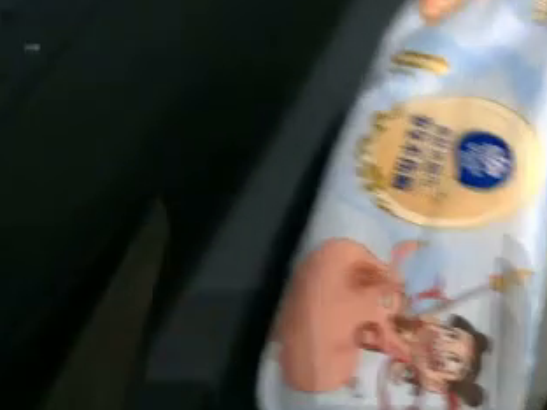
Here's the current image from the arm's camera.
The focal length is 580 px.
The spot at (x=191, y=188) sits 0.321 m from the camera.
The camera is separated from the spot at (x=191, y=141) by 0.335 m.
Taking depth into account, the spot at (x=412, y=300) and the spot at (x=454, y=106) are 0.075 m apart.
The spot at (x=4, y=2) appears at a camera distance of 0.333 m.
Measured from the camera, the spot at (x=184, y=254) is 0.302 m away.
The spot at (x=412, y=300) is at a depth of 0.165 m.
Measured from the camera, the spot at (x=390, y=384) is 0.154 m away.
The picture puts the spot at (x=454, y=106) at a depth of 0.199 m.
